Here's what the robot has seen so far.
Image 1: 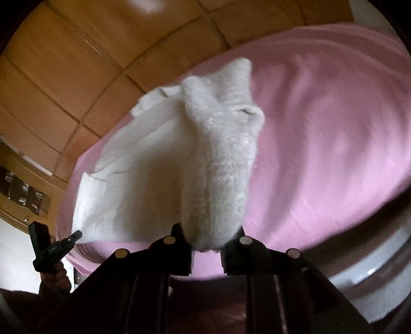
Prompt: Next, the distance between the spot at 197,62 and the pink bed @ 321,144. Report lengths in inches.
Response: 21.2

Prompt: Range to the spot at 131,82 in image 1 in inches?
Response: 20.2

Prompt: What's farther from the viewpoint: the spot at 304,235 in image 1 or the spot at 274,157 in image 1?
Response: spot at 274,157 in image 1

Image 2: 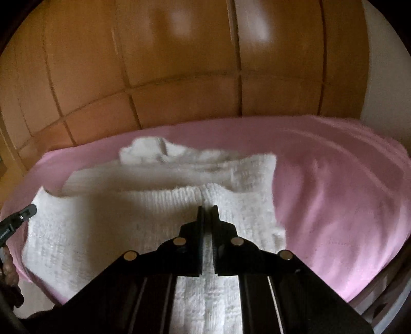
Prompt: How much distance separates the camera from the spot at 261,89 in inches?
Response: 18.8

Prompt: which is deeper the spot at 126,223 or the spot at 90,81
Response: spot at 90,81

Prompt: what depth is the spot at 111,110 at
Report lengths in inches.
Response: 19.2

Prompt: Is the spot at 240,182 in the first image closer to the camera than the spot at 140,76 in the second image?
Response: Yes.

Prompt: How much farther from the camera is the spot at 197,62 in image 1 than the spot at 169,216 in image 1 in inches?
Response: 11.5

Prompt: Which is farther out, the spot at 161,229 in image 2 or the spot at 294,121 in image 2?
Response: spot at 294,121 in image 2

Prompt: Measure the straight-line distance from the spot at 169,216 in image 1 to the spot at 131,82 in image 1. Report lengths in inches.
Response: 22.9

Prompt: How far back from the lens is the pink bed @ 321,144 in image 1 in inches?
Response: 5.6

